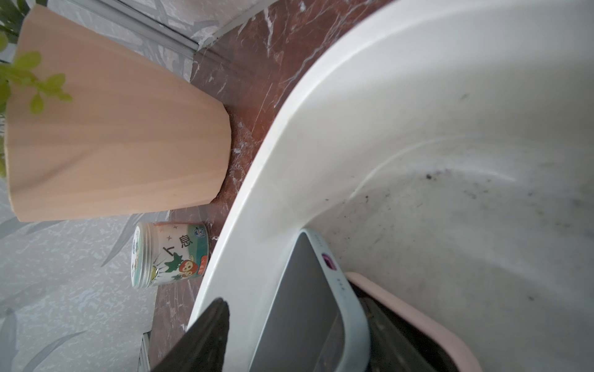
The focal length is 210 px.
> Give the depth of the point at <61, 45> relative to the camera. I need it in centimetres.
Around 16.0 centimetres.
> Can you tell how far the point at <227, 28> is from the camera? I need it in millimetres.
Around 337 millimetres.
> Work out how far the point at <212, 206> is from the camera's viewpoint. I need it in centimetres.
Around 32.2 centimetres.
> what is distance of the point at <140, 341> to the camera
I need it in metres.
Around 0.595 metres.
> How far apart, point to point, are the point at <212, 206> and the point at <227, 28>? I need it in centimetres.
Around 26.7 centimetres.
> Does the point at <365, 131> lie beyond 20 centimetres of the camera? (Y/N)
N.
